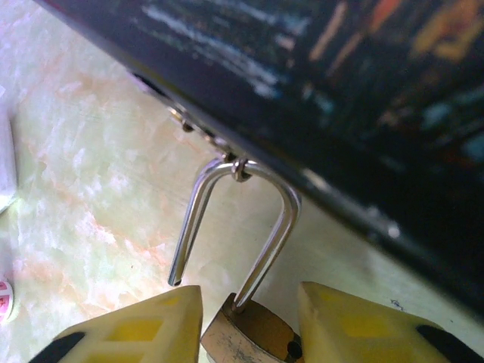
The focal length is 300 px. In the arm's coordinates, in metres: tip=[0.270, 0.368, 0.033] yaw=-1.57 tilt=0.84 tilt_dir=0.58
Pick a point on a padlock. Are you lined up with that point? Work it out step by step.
Padlock: pixel (246, 336)
Where the gripper would land if lowered straight down: (249, 297)
Offset right in the image ≈ 0.001 m
Offset up in the image ≈ -0.010 m
Image right, in the arm's axes = (cos(yaw), sin(yaw)) = (cos(-1.57), sin(-1.57)) = (0.001, -1.000)
Image up, in the arm's axes = (-sin(yaw), cos(yaw)) = (1.000, 0.001)
Move = offset right × image right + offset up × image up = 0.001 × (0.001, -1.000) + (-0.010) × (1.000, 0.001) = (-0.010, -0.001) m
Target = tip + move = (0.270, 0.368) + (-0.010, -0.001) = (0.260, 0.367) m
Length of the move = √((-0.010)² + (-0.001)²) = 0.010 m
Lined up (within 0.02 m)? 0.010 < 0.02, so yes
